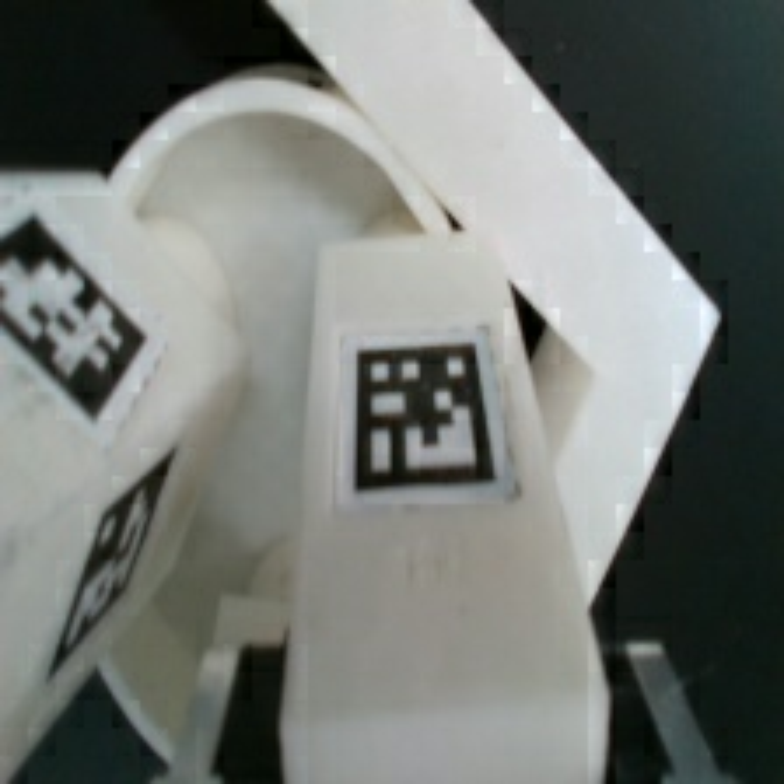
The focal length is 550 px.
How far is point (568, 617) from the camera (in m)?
0.062
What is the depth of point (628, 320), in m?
0.117
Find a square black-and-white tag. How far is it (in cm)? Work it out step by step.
Position in the image: (421, 414)
Opposite edges: (344, 416), (502, 416)
Span in pixels = 502 - 344 = 158 px
Physical span ≈ 2.2 cm
Distance = focal length × physical span / span in pixels = 550 × 2.2 / 158 = 7.7 cm
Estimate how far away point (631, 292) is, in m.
0.116
